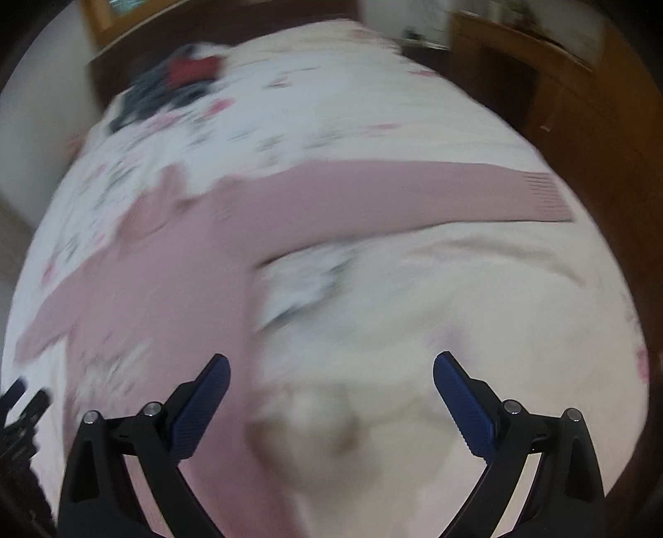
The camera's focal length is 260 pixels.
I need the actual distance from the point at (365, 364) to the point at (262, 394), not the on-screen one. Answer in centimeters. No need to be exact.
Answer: ~10 centimeters.
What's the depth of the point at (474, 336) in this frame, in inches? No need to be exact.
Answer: ~8 inches.
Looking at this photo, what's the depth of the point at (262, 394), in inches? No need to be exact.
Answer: ~8 inches.
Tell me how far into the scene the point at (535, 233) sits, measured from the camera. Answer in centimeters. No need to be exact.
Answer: ~25 centimeters.
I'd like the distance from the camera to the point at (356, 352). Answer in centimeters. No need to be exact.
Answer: ~22 centimeters.
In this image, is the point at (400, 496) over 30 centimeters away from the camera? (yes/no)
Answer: No.
